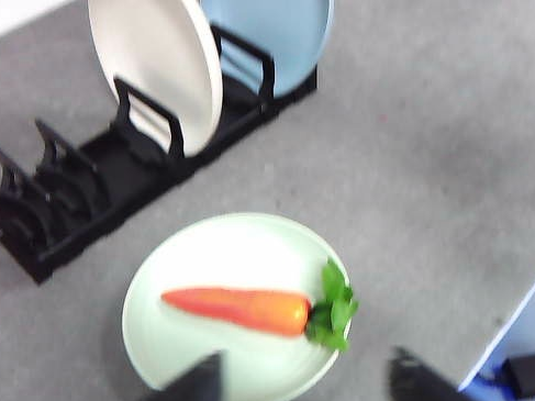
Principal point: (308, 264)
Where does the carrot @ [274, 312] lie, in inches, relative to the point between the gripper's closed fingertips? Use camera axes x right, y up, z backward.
(-1.2, -0.6, -12.4)
